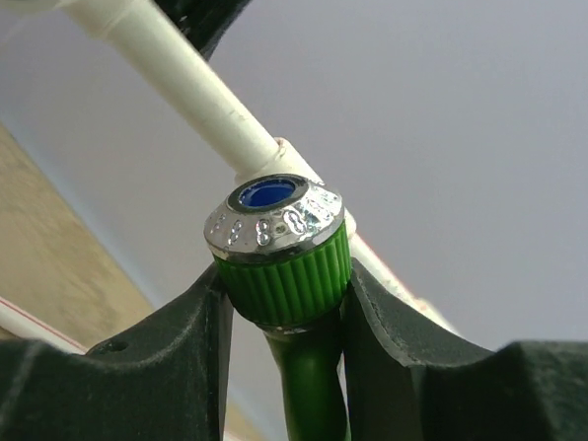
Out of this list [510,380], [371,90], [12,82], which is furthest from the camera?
[12,82]

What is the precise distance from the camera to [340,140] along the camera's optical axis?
2.094ft

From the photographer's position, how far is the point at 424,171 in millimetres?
627

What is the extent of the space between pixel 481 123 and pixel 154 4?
538 mm

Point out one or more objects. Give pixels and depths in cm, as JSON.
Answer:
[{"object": "ribbed green collar", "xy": [288, 279], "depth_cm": 10.4}]

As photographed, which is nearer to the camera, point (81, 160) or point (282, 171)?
point (282, 171)

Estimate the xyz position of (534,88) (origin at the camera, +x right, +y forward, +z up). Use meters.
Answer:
(0.327, 0.579, 0.180)

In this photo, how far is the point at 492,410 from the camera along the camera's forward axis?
0.039 meters

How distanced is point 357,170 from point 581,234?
33.3 cm

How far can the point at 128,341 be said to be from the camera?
77 millimetres

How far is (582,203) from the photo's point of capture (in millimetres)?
602

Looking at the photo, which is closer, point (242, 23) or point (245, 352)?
point (242, 23)

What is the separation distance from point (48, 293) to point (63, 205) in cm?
19.2

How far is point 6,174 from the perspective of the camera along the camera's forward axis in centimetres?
62.4

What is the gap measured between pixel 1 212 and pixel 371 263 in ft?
1.788

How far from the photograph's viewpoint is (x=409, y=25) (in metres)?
0.590

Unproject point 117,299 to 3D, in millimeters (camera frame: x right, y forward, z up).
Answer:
(-270, 654, -121)

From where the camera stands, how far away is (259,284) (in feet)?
0.345
